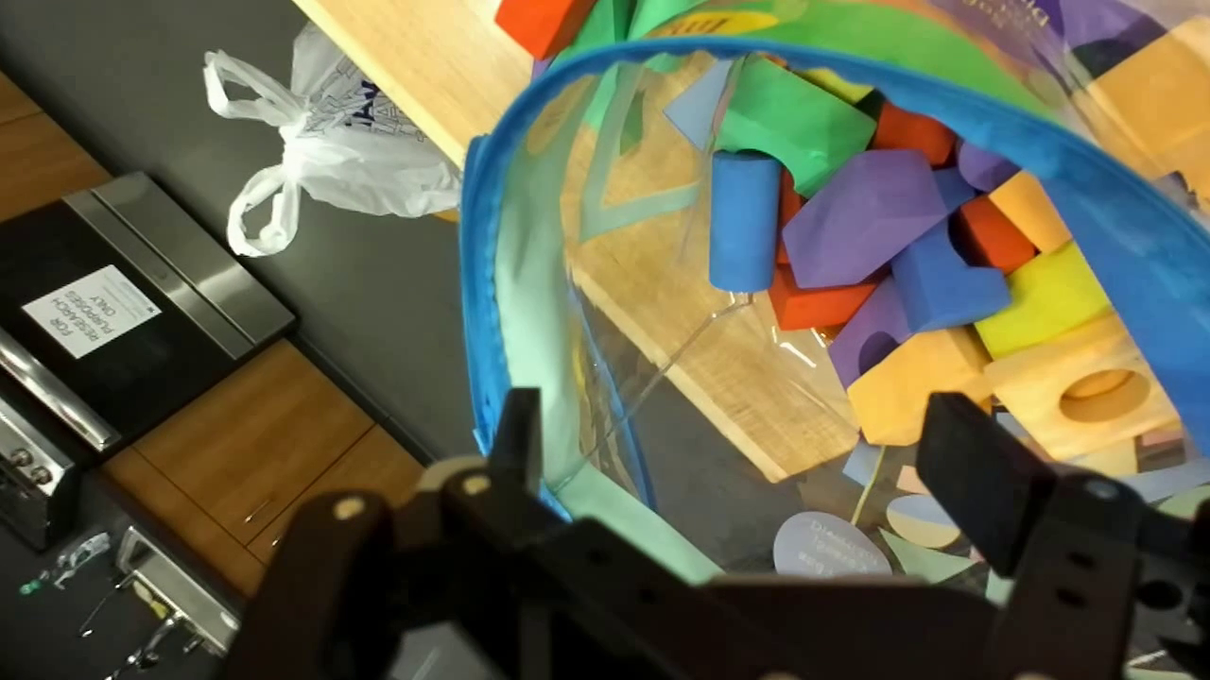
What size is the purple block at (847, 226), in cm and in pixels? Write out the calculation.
True size ~ 8.4 cm
Edges: (793, 269), (928, 164)
Size in pixels = sqrt((928 - 793)**2 + (269 - 164)**2) = 171 px
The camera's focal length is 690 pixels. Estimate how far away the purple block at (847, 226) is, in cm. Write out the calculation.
Distance = focal length * true size / size in pixels = 690 * 8.4 / 171 = 33.9 cm
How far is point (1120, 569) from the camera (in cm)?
8.8
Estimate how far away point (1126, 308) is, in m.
0.292
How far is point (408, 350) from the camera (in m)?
2.465
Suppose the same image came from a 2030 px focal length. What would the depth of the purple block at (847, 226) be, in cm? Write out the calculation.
Distance = focal length * true size / size in pixels = 2030 * 8.4 / 171 = 99.7 cm
